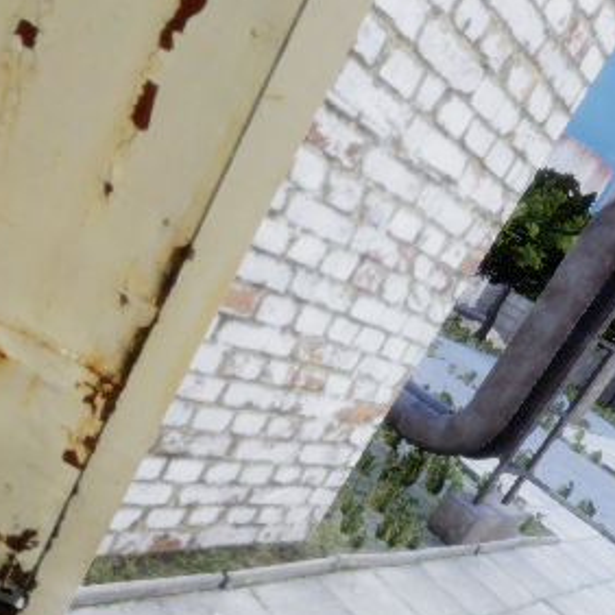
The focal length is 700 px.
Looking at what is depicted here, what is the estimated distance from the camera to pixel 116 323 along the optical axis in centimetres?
180

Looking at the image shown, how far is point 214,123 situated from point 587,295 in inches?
324

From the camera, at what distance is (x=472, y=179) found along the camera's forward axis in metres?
5.99

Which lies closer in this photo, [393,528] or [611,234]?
[393,528]

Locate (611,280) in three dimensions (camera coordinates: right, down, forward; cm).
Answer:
(409, -28, 977)

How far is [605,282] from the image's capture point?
981 cm

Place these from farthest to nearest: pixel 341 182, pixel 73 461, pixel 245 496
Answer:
pixel 245 496, pixel 341 182, pixel 73 461

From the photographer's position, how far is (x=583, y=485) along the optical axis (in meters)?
18.2

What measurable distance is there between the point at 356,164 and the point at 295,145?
11.1ft

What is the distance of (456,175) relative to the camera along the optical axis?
5825 millimetres

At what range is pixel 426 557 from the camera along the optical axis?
8240 mm

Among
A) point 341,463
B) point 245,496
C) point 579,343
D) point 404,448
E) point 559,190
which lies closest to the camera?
point 245,496

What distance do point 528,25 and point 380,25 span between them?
150cm

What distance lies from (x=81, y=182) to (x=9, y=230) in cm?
23

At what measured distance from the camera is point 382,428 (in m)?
12.4

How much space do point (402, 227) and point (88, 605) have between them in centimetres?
367

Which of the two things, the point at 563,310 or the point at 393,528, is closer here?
the point at 393,528

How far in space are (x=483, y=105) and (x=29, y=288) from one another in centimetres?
455

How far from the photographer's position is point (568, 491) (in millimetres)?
15031

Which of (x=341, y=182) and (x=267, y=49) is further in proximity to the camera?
(x=341, y=182)

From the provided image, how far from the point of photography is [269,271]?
4.94 m

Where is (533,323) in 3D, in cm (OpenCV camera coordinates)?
(290, 29, 921)

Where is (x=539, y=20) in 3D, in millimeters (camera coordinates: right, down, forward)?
(1676, -2003, 5604)
